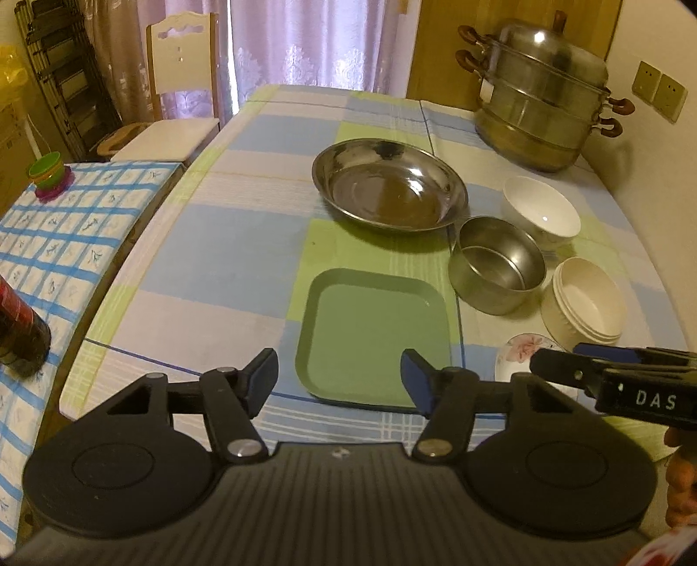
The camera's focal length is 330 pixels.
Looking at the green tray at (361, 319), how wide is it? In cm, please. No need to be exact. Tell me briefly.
Just about 15 centimeters.
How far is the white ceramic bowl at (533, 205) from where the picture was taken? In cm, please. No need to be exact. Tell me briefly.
Estimated at 41 centimeters.
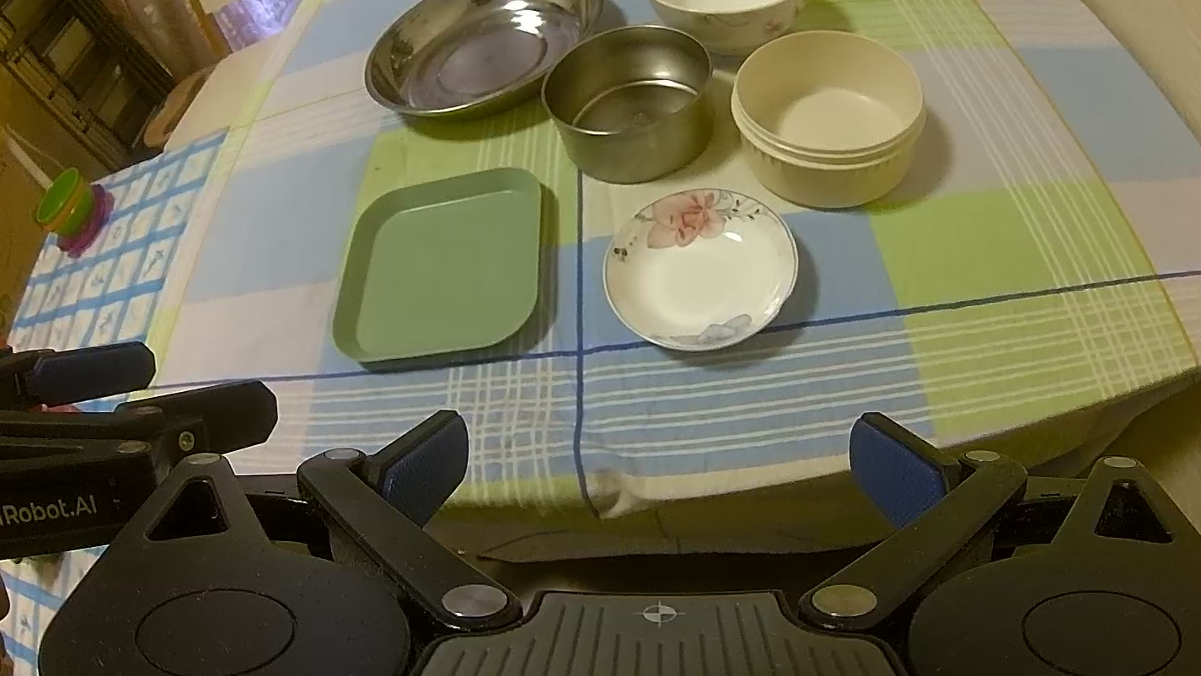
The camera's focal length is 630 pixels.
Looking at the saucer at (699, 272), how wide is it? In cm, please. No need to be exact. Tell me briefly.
Just about 10 centimeters.
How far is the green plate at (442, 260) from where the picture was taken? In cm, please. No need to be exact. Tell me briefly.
Estimated at 40 centimeters.
